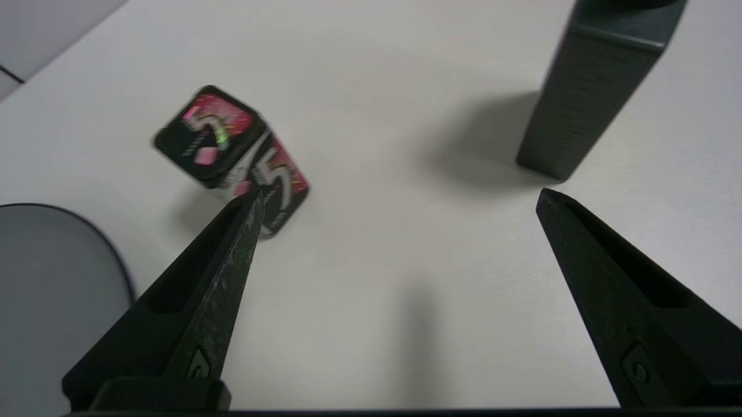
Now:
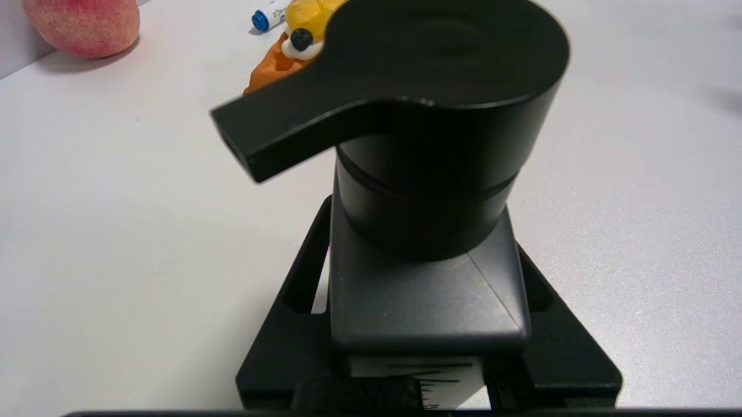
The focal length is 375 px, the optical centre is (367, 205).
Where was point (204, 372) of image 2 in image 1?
[406, 137]
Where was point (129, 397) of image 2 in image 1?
[359, 147]
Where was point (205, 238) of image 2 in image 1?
[394, 57]
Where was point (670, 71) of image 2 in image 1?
out of view
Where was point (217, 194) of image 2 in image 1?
[399, 26]
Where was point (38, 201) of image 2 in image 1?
[264, 28]
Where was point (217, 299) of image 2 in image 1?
[409, 96]
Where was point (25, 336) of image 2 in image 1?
[283, 111]
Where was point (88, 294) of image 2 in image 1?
[317, 89]
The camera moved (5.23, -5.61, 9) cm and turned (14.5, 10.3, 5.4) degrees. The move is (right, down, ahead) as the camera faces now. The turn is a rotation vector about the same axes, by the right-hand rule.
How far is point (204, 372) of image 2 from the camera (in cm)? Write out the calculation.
Match in image 1: (406, 137)
Lens distortion: small
Without the rotation = (406, 137) rotated by (-14.5, -10.3, -5.4) degrees = (336, 233)
Disparity in y = 233 - 372 = -139 px
Pixels from centre = 233 - 205 = 28 px
Depth = (focal length * move down - pixels from centre * move ahead) / disparity = (375 * (-5.61) - 28 * 9) / (-139) = (-2103.75 - 252) / (-139) = -2355.75 / (-139) = 16.9 cm
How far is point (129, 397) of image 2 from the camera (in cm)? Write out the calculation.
Match in image 1: (359, 147)
Lens distortion: small
Without the rotation = (359, 147) rotated by (-14.5, -10.3, -5.4) degrees = (290, 247)
Disparity in x = 290 - 129 = 161 px
Pixels from centre = 290 - 367 = -77 px
Depth = (focal length * move right - pixels from centre * move ahead) / disparity = (375 * 5.23 - (-77) * 9) / 161 = (1961.25 - (-693)) / 161 = 2654.25 / 161 = 16.5 cm
